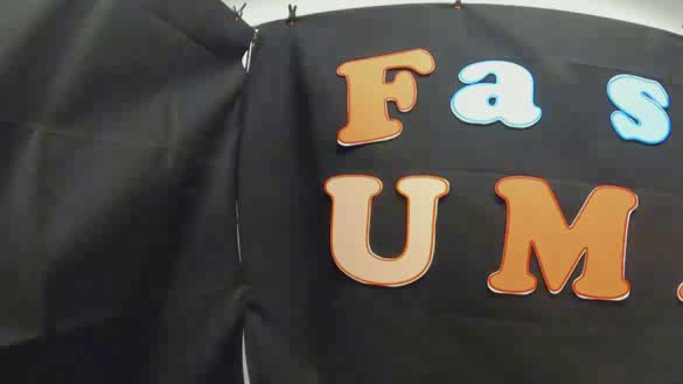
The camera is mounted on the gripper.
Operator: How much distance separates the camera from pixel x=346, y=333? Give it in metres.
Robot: It's about 0.916 m away.
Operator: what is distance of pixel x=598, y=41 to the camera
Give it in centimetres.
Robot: Roughly 83.5 cm from the viewpoint.
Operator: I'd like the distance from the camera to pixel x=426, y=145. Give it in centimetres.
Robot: Pixel x=426, y=145 sits about 93.4 cm away.
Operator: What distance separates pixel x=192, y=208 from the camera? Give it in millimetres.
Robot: Its depth is about 925 mm.
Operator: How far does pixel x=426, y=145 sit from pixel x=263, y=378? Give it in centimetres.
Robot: It's about 88.9 cm.
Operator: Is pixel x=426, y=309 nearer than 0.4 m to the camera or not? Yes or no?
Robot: no
